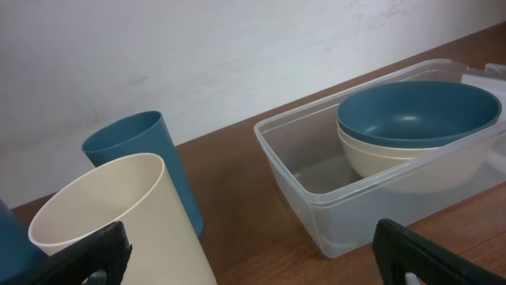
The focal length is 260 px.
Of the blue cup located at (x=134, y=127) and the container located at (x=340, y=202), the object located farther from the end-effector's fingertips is the blue cup.
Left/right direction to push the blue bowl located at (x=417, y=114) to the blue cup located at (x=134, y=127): left.
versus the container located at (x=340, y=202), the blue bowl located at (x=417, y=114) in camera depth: farther
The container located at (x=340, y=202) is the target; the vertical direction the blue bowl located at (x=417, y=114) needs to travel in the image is down.
